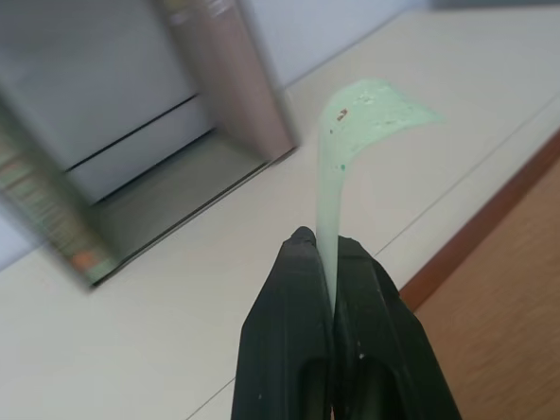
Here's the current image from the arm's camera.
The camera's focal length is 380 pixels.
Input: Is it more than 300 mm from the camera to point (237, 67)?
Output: Yes.
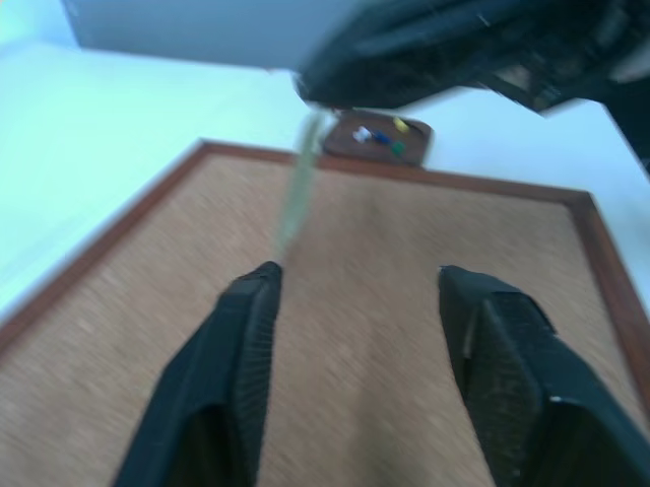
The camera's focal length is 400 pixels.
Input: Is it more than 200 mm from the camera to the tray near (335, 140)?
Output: Yes.
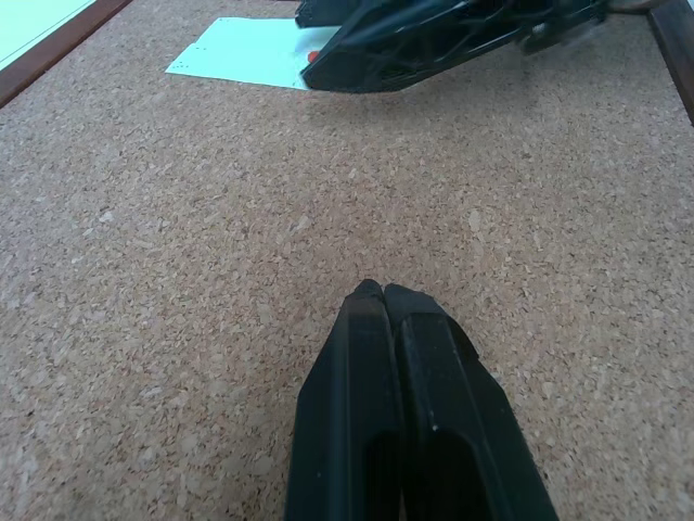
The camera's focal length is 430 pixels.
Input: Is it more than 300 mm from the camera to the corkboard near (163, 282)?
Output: No.
